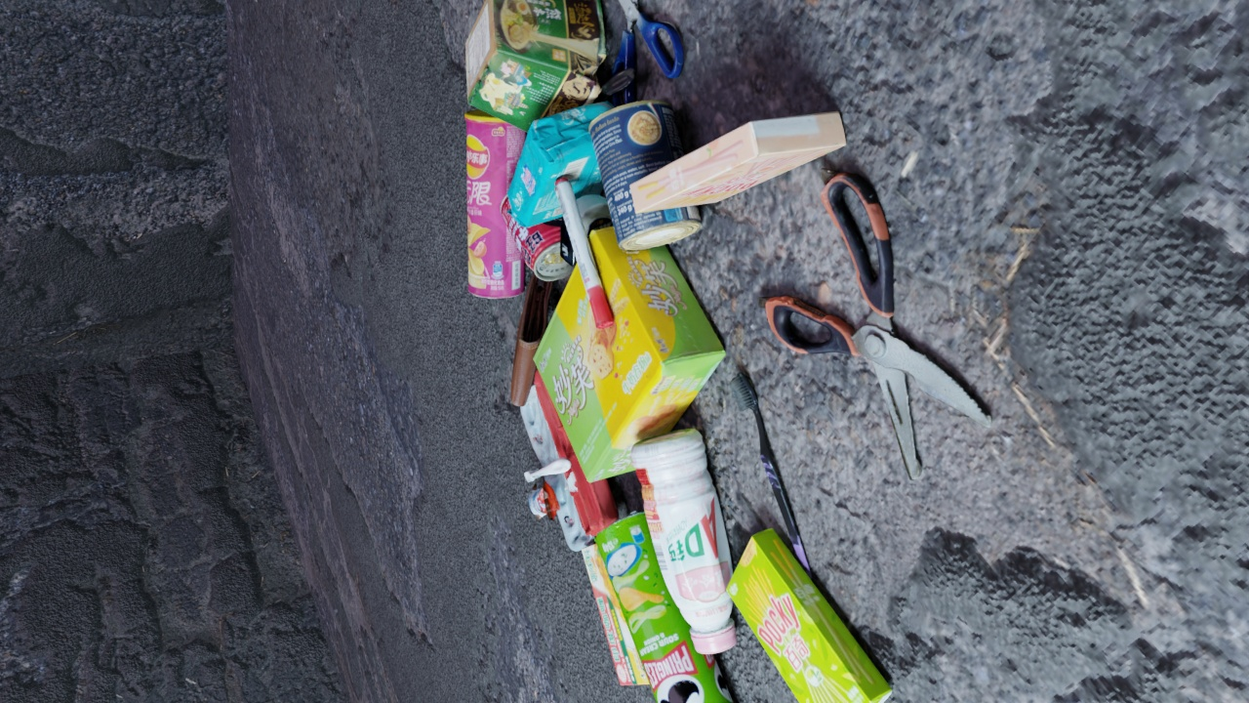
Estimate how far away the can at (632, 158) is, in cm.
77.0
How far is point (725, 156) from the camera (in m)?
0.65
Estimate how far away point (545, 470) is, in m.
1.01
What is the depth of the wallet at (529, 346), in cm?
101.2
